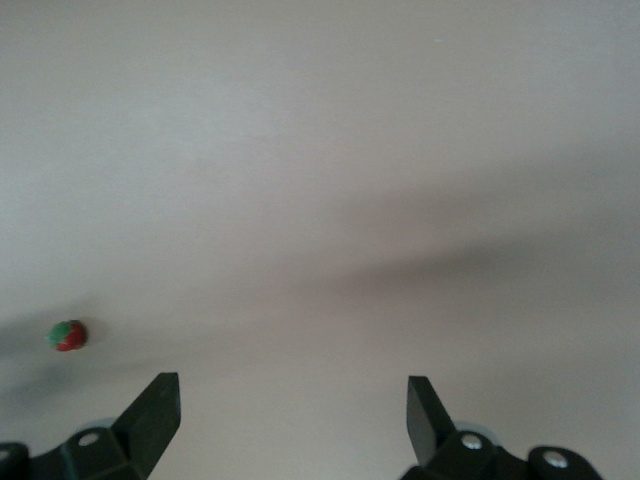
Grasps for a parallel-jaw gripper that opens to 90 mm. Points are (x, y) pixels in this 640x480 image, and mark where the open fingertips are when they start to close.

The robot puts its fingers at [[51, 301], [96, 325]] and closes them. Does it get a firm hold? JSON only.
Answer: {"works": false, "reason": "misses"}

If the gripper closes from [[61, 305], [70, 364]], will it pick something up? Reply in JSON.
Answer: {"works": true}

